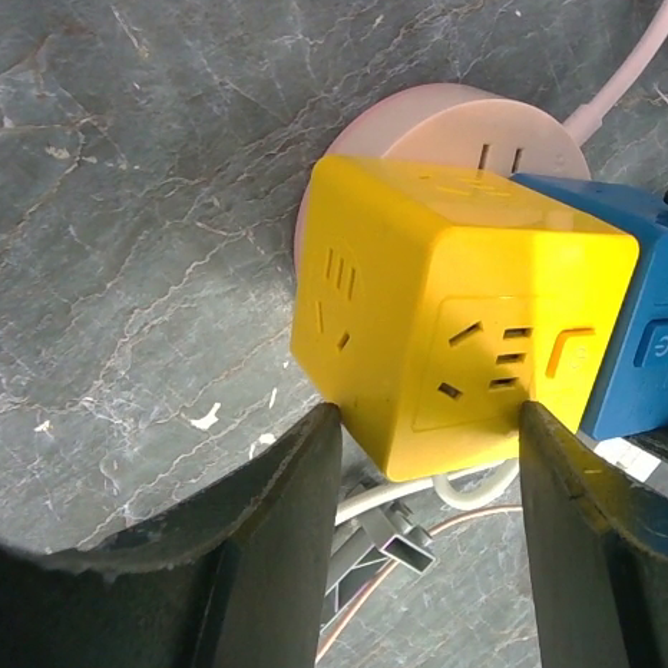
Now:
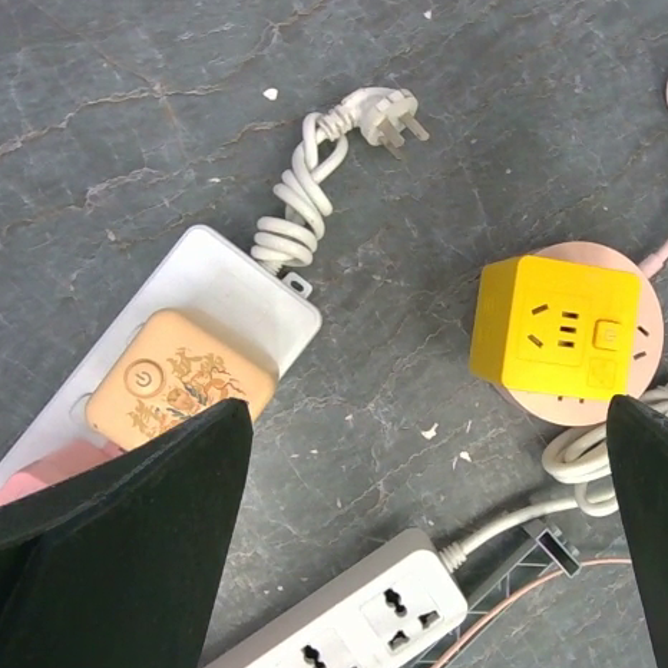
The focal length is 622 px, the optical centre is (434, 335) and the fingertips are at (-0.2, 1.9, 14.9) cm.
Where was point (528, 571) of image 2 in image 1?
[366, 571]
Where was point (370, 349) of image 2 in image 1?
[68, 302]
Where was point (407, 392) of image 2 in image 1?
[158, 366]
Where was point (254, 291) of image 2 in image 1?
out of view
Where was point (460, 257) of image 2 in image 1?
[249, 105]
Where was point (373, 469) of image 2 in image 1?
[108, 492]
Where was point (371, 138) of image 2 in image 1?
out of view
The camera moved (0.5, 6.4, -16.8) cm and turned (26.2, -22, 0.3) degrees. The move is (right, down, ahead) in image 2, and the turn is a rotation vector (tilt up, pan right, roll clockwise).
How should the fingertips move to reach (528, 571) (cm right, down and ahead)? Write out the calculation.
Same point in image 1: (366, 571)
Lens distortion: small
Without the rotation = (366, 571) rotated by (-26.2, 22, -0.3) degrees = (638, 1026)
Shift in y = 1026 − 571 = 455 px
Pixels from centre = 1026 − 335 = 691 px
Depth = (focal length × move down − pixels from centre × move ahead) / shift = (622 × 6.4 − 691 × (-16.8)) / 455 = (3980.8 − (-11608.8)) / 455 = 15589.6 / 455 = 34.3 cm
Right of the camera = (x − centre x) × depth / focal length = (528 − 434) × 34.3 / 622 = 5.2 cm
Down from the camera = (y − centre y) × depth / focal length = (571 − 335) × 34.3 / 622 = 13.0 cm
From the fingertips = (right, down, depth) − fingertips = (5.2, 13.0, 34.3) − (-0.2, 1.9, 14.9) = (5.4, 11.1, 19.4) cm
Between the fingers? no
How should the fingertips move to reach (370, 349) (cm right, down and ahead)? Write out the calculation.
Same point in image 1: (68, 302)
Lens distortion: small
Without the rotation = (68, 302) rotated by (-26.2, 22, -0.3) degrees = (329, 590)
Shift in y = 590 − 349 = 241 px
Pixels from centre = 590 − 335 = 255 px
Depth = (focal length × move down − pixels from centre × move ahead) / shift = (622 × 6.4 − 255 × (-16.8)) / 241 = (3980.8 − (-4284)) / 241 = 8264.8 / 241 = 34.3 cm
Right of the camera = (x − centre x) × depth / focal length = (370 − 434) × 34.3 / 622 = -3.5 cm
Down from the camera = (y − centre y) × depth / focal length = (349 − 335) × 34.3 / 622 = 0.8 cm
From the fingertips = (right, down, depth) − fingertips = (-3.5, 0.8, 34.3) − (-0.2, 1.9, 14.9) = (-3.3, -1.1, 19.4) cm
Between the fingers? no
